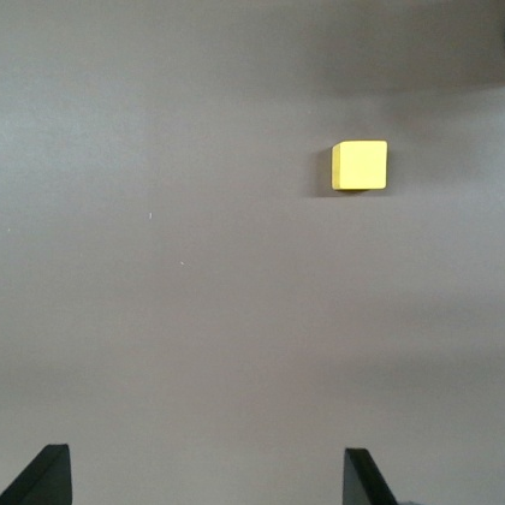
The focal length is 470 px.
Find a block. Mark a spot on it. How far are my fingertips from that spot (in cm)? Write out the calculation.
Where the fingertips would meet: at (211, 459), depth ≈ 16.4 cm
Block: at (357, 159), depth ≈ 49.1 cm
Ahead = object depth - fingertip depth = 49.1 - 16.4 = 32.7 cm
Right of the fingertips ≈ 13.3 cm
Down from the fingertips ≈ -19.8 cm
Straight-line distance = √(ahead² + right² + down²) = √(32.7² + 13.3² + (-19.8)²) = 40.5 cm
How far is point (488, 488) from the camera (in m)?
0.615
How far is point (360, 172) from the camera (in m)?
0.493
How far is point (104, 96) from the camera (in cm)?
53.1
